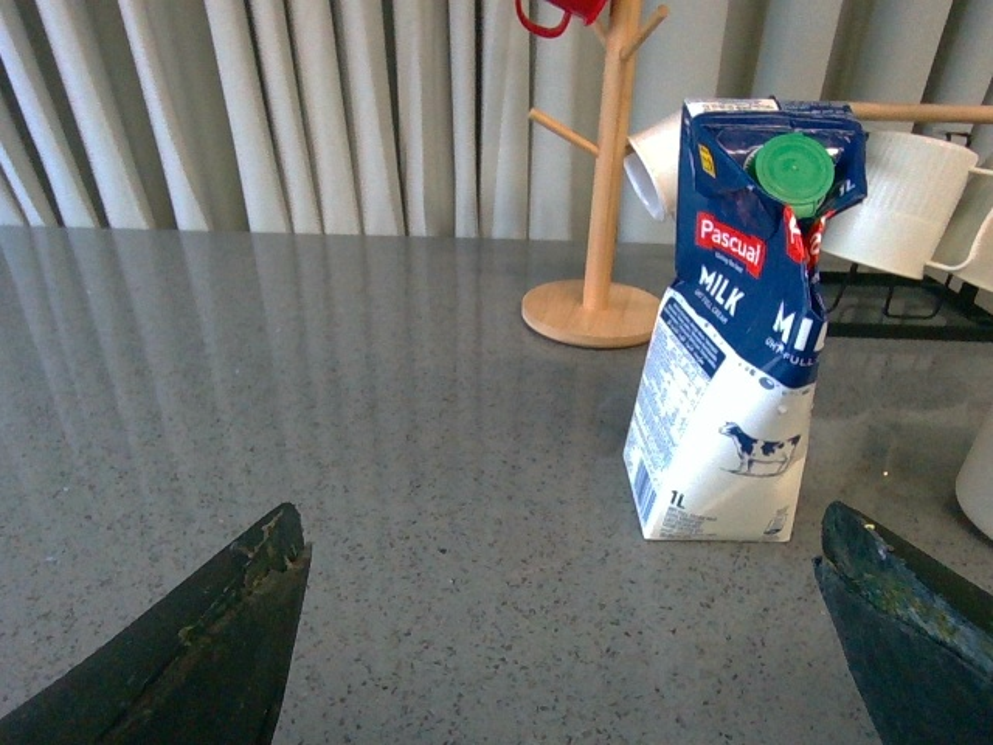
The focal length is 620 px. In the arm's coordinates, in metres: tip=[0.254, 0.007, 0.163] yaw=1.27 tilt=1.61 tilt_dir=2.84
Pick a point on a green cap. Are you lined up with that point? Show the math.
Green cap: at (792, 166)
Going straight down, the gripper lands: below the picture
Error right in the picture ~ 0.101 m
Error up in the picture ~ 0.162 m
Picture right, in the arm's axes = (cos(yaw), sin(yaw)) = (cos(1.27), sin(1.27)) = (0.296, 0.955)
Picture up, in the arm's axes = (-sin(yaw), cos(yaw)) = (-0.955, 0.296)
Move = error right * picture right + error up * picture up = 0.101 * (0.296, 0.955) + 0.162 * (-0.955, 0.296) = (-0.125, 0.144) m
Target = tip + move = (0.254, 0.007) + (-0.125, 0.144) = (0.129, 0.151) m
Length of the move = sqrt((-0.125)**2 + 0.144**2) = 0.191 m
Lined up (within 0.02 m)? 0.191 >= 0.02, so no
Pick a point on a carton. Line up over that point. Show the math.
Carton: at (716, 449)
Going straight down, the gripper lands: below the picture
Error right in the picture ~ 0.089 m
Error up in the picture ~ 0.143 m
Picture right, in the arm's axes = (cos(yaw), sin(yaw)) = (cos(1.27), sin(1.27)) = (0.296, 0.955)
Picture up, in the arm's axes = (-sin(yaw), cos(yaw)) = (-0.955, 0.296)
Move = error right * picture right + error up * picture up = 0.089 * (0.296, 0.955) + 0.143 * (-0.955, 0.296) = (-0.110, 0.127) m
Target = tip + move = (0.254, 0.007) + (-0.110, 0.127) = (0.144, 0.134) m
Length of the move = sqrt((-0.110)**2 + 0.127**2) = 0.168 m
Lined up already (within 0.02 m)? 0.168 >= 0.02, so no
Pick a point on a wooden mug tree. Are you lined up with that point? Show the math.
Wooden mug tree: at (591, 311)
Going straight down, the gripper lands: below the picture
Error right in the picture ~ 0.077 m
Error up in the picture ~ 0.414 m
Picture right, in the arm's axes = (cos(yaw), sin(yaw)) = (cos(1.27), sin(1.27)) = (0.296, 0.955)
Picture up, in the arm's axes = (-sin(yaw), cos(yaw)) = (-0.955, 0.296)
Move = error right * picture right + error up * picture up = 0.077 * (0.296, 0.955) + 0.414 * (-0.955, 0.296) = (-0.373, 0.196) m
Target = tip + move = (0.254, 0.007) + (-0.373, 0.196) = (-0.119, 0.203) m
Length of the move = sqrt((-0.373)**2 + 0.196**2) = 0.421 m
Lined up (within 0.02 m)? 0.421 >= 0.02, so no
